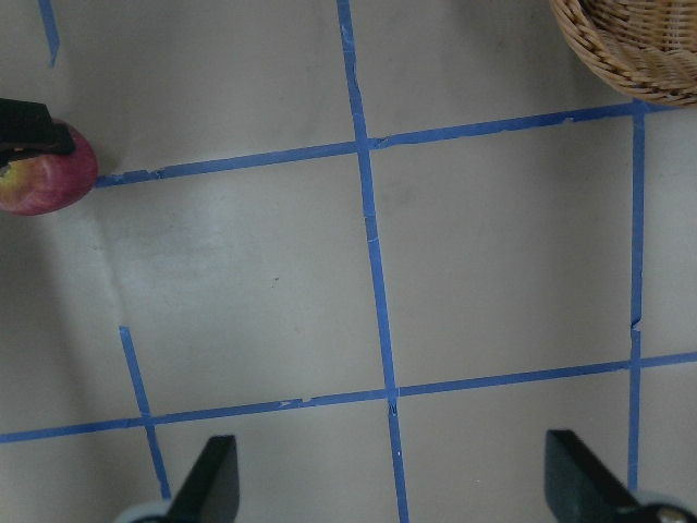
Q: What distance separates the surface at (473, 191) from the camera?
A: About 44.5 centimetres
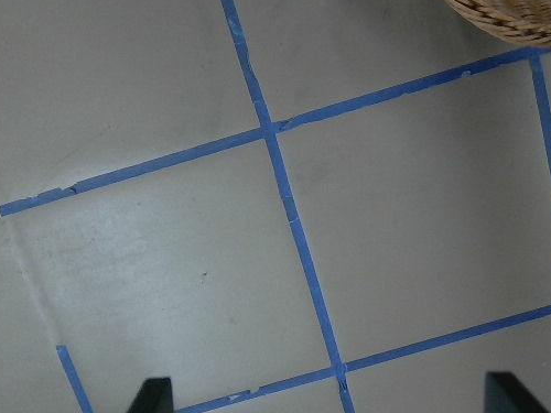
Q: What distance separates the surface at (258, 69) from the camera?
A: About 43.2 centimetres
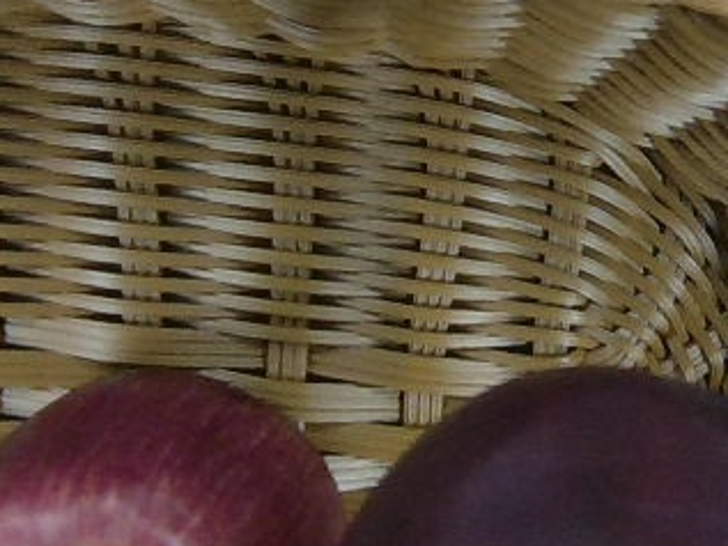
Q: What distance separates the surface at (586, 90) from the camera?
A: About 21.3 centimetres
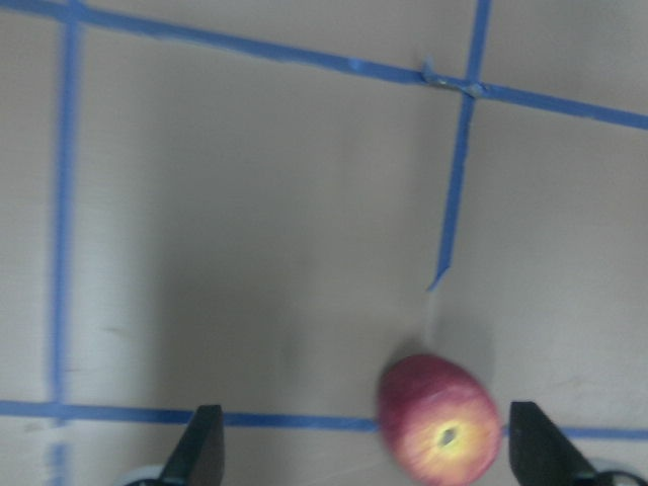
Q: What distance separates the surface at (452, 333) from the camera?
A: About 33.1 centimetres
